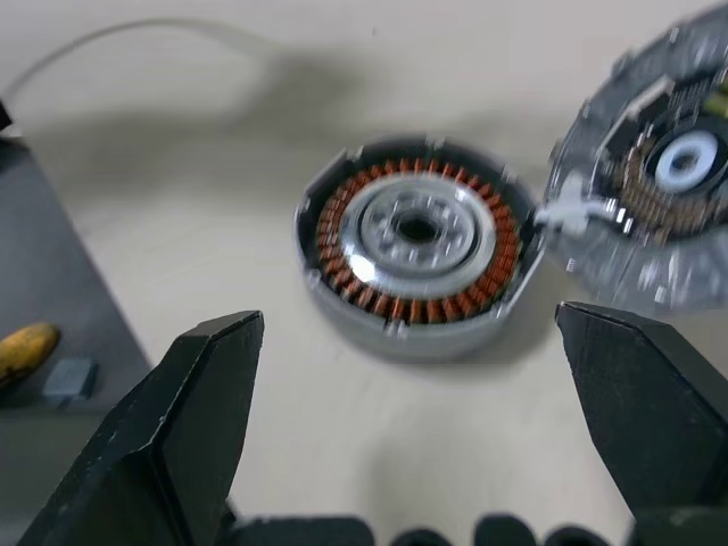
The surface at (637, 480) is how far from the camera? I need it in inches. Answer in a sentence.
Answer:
From the lens, the surface at (637, 480) is about 2.9 inches away.
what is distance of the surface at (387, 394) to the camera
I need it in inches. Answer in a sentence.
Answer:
The z-distance from the camera to the surface at (387, 394) is 6.3 inches.
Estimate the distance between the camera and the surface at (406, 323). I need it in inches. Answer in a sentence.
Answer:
The depth of the surface at (406, 323) is 6.0 inches.
